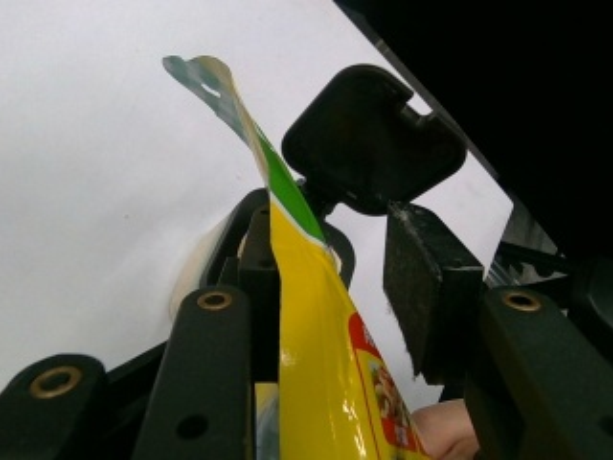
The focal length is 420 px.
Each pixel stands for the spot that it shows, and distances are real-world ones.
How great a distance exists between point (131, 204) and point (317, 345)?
22.2cm

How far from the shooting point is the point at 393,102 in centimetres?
18.1

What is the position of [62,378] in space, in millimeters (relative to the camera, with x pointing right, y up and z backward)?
(-36, -22, -61)

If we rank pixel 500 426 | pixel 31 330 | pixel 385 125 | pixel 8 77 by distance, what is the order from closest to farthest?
pixel 500 426
pixel 385 125
pixel 31 330
pixel 8 77

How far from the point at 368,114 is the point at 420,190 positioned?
2.00 inches

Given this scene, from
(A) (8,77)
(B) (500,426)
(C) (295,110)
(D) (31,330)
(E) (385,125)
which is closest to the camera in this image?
(B) (500,426)

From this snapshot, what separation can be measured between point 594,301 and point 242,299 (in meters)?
0.39

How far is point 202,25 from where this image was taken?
0.33 metres

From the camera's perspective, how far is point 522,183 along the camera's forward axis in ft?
3.79

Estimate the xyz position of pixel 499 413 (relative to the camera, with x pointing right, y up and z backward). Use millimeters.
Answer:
(34, -33, -74)

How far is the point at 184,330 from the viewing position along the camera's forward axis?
68mm

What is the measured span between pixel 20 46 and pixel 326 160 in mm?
211

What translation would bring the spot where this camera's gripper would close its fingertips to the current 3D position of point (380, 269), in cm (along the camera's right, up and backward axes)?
(5.4, -3.1, -23.8)

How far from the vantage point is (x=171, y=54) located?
1.020 feet

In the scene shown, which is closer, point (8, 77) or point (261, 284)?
point (261, 284)

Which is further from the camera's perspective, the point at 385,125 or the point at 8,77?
the point at 8,77

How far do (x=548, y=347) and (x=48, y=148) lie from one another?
27.5 cm

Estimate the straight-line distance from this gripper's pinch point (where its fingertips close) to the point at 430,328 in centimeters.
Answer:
3.8

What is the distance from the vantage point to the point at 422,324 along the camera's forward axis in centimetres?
8.7

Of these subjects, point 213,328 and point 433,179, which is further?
point 433,179

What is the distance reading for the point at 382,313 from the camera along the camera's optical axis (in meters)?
0.34

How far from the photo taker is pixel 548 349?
0.212 feet

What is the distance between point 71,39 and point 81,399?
294mm

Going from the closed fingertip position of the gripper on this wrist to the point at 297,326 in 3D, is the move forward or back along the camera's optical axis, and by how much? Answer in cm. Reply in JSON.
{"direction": "back", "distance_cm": 3.4}

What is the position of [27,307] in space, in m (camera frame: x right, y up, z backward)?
(-0.149, -0.042, -0.218)

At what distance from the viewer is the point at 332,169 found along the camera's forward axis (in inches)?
8.57

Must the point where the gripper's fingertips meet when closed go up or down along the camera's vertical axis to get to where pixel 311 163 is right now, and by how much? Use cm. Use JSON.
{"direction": "up", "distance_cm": 3.7}
